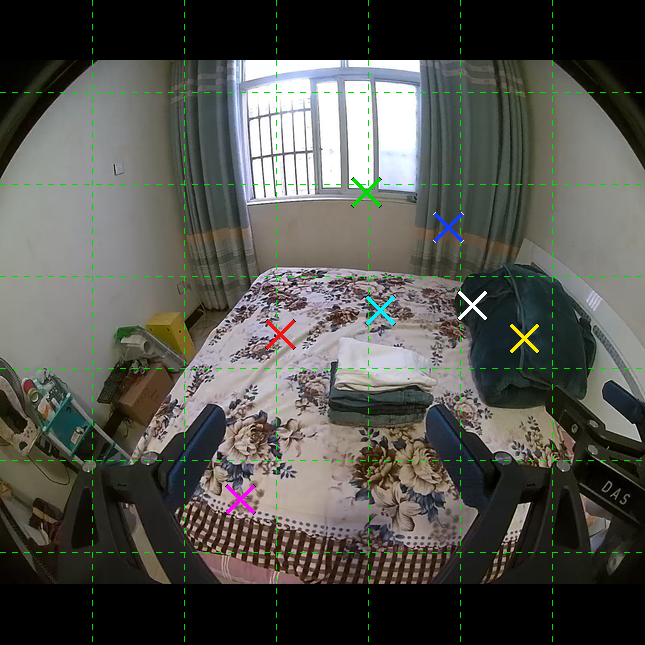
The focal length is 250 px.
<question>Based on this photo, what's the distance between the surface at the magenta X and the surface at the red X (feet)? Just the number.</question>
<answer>2.5</answer>
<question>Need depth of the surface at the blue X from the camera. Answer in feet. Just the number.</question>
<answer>4.8</answer>
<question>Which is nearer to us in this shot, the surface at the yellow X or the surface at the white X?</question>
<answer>surface at the yellow X</answer>
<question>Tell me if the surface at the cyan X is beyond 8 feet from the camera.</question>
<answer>no</answer>
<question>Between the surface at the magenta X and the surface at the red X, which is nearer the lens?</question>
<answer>surface at the magenta X</answer>
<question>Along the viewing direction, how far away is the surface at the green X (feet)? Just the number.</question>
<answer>5.5</answer>
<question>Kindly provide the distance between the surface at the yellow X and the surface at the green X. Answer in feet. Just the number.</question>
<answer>5.1</answer>
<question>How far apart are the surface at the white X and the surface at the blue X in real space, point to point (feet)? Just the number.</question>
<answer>2.7</answer>
